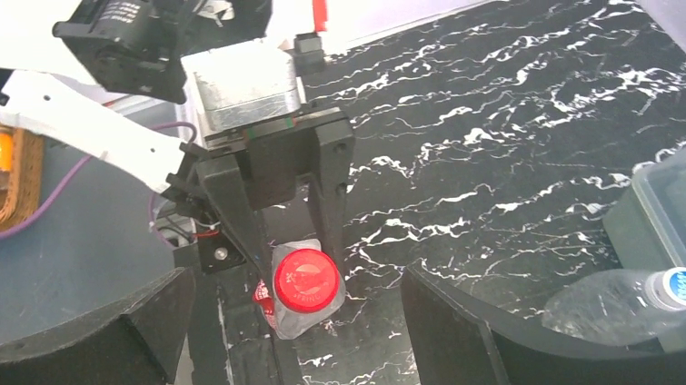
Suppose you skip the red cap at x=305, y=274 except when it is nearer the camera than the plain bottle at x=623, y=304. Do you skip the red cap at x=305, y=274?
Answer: no
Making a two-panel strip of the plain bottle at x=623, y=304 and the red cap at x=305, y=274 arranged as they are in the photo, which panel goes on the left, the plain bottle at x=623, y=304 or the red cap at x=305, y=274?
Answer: the red cap
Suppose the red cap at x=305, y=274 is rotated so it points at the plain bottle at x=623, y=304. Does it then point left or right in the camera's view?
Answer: right
